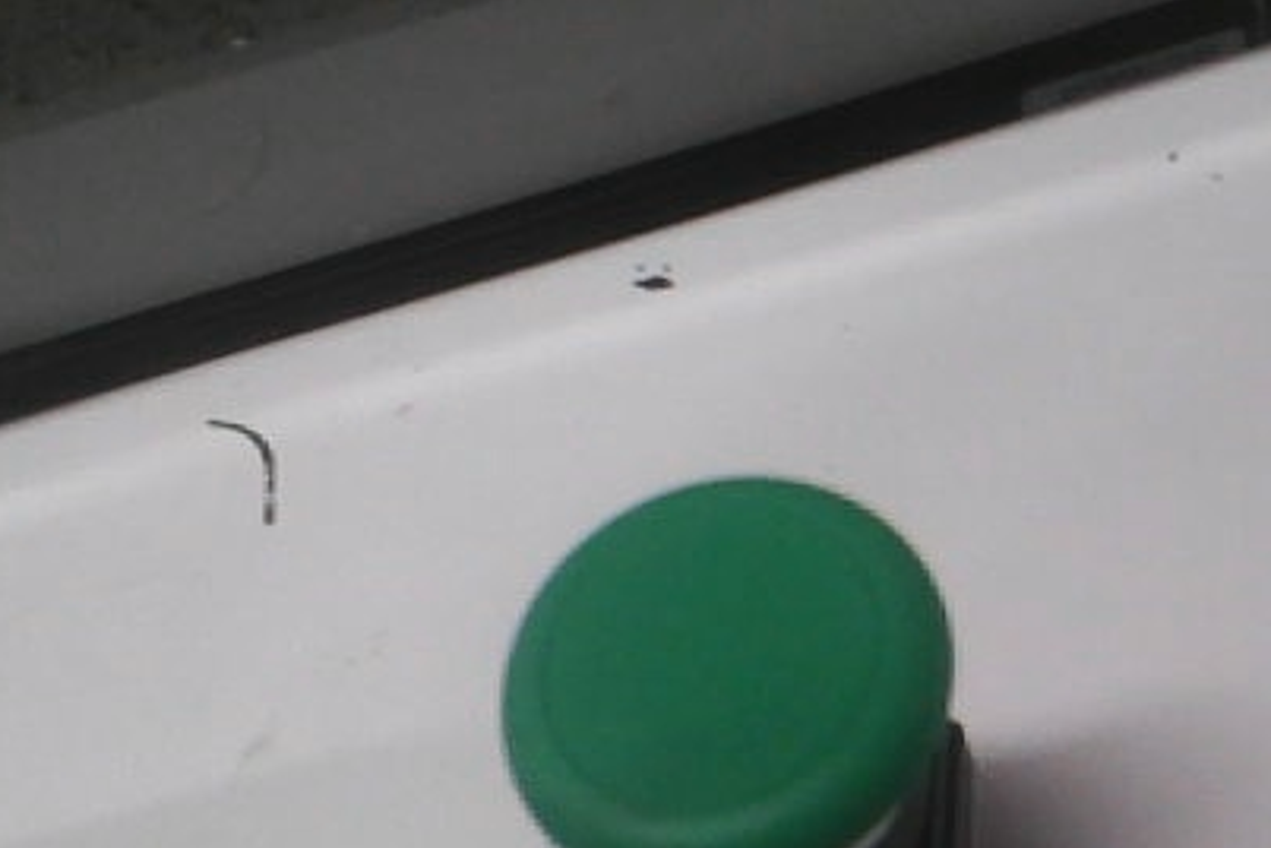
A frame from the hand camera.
<question>Edge to edge, how wide is the green cap (mm)? Just the number.</question>
<answer>37</answer>
<question>How far into the scene is the green cap, counting from the camera (mm)? Just the number.</question>
<answer>126</answer>
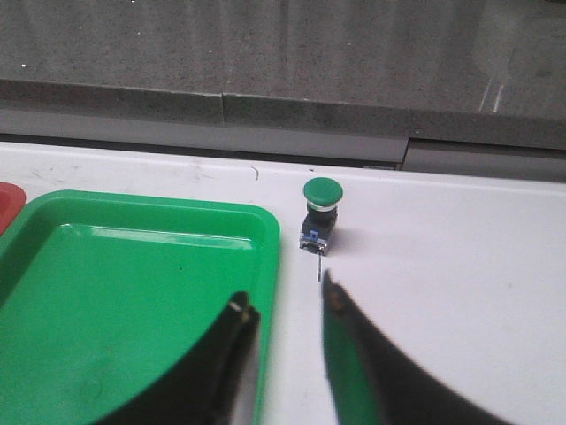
<question>How far into the scene is the green cap, counting from the camera (mm)? Just the number.</question>
<answer>411</answer>
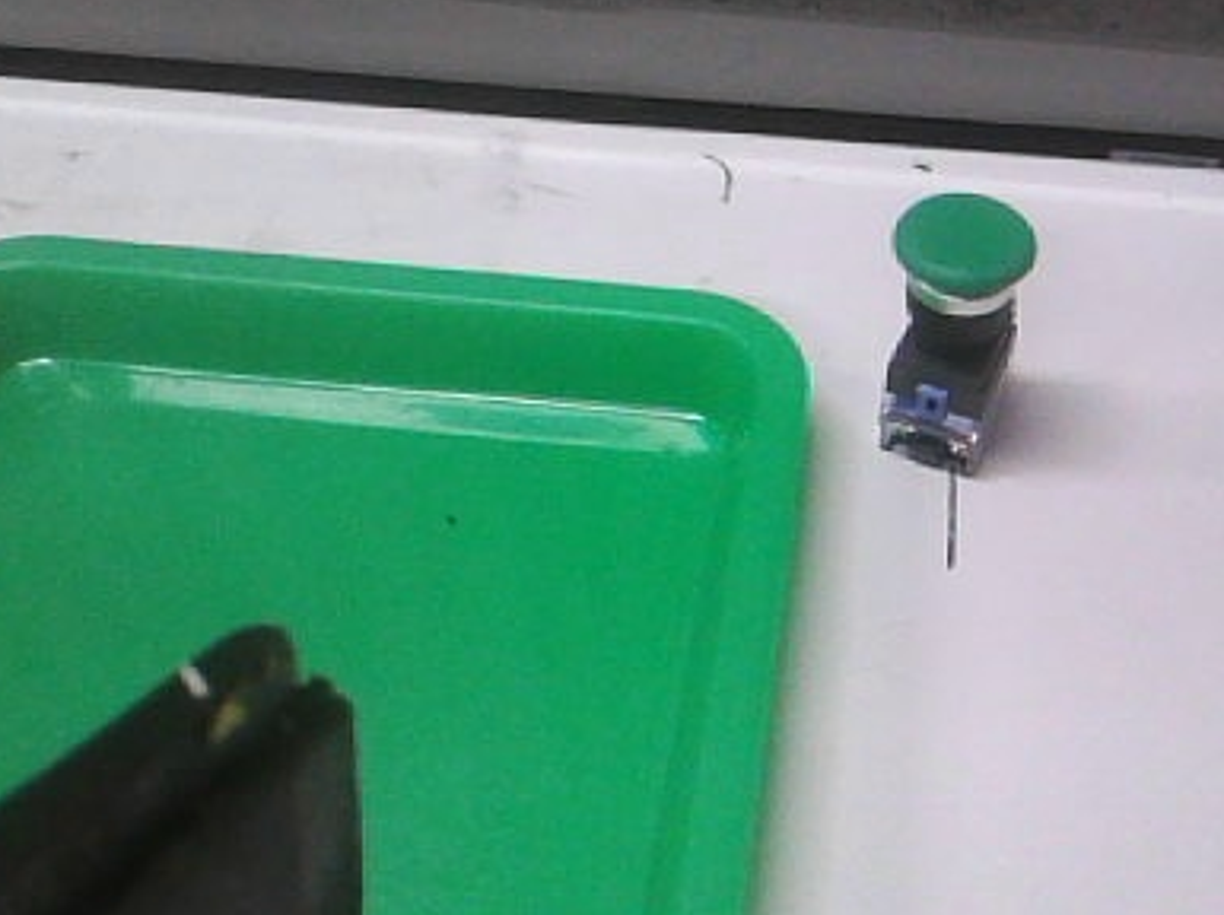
<question>How far into the scene is the green cap, counting from the camera (mm)? Just the number.</question>
<answer>409</answer>
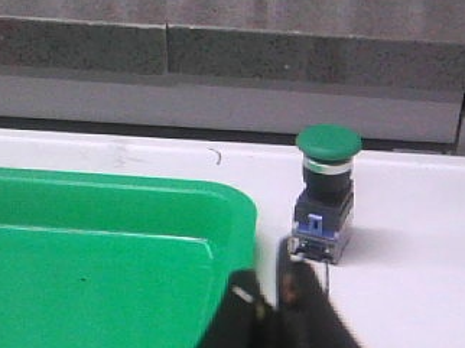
<question>How far into the scene is the green cap, counting from the camera (mm)? Just the number.</question>
<answer>404</answer>
